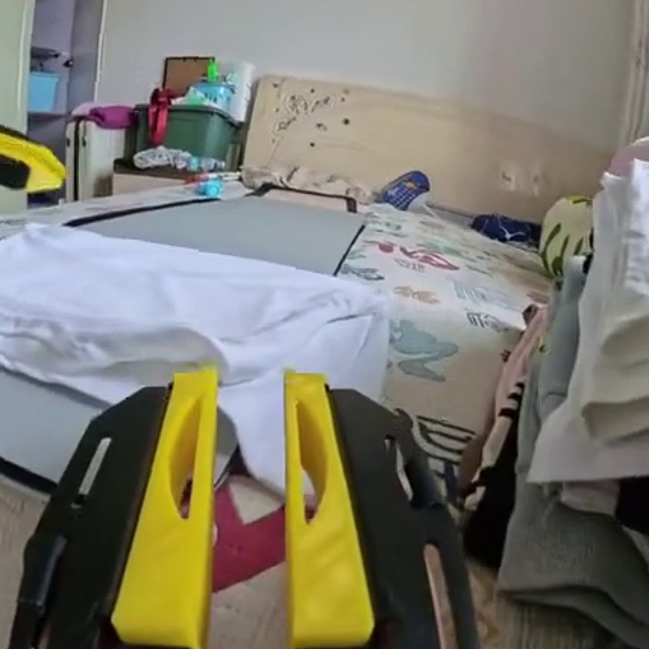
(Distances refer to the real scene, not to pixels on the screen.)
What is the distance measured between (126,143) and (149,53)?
0.72m

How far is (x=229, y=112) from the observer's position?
7.881 feet

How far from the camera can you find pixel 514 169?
234.0 centimetres

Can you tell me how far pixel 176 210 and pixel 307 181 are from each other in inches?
52.77

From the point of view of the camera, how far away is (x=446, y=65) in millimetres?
2272

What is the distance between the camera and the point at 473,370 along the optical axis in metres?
0.45

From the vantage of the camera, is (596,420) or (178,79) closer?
(596,420)

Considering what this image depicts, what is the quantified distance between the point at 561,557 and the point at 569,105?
2797 mm

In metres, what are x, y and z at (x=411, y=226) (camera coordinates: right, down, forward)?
(0.336, -0.374, 1.622)

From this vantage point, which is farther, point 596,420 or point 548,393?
point 548,393

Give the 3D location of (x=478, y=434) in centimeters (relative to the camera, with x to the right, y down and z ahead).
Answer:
(12.5, 8.4, 32.7)

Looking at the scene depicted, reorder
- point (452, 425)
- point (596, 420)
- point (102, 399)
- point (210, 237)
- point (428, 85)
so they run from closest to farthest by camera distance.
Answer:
point (596, 420) < point (102, 399) < point (452, 425) < point (210, 237) < point (428, 85)

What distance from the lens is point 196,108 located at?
221.4 cm

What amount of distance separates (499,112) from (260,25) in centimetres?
153.7

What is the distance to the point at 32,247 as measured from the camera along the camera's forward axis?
440 mm

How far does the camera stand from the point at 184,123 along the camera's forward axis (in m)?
2.26

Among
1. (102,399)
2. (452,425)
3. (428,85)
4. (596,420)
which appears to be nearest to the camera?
(596,420)

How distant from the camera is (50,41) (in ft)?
7.84

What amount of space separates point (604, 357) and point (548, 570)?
10.4 cm

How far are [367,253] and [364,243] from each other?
0.14 meters

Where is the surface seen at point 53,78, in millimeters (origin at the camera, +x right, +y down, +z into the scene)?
(-1890, -1920, 2495)

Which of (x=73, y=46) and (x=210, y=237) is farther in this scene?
(x=73, y=46)

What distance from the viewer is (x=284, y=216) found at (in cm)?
121.4
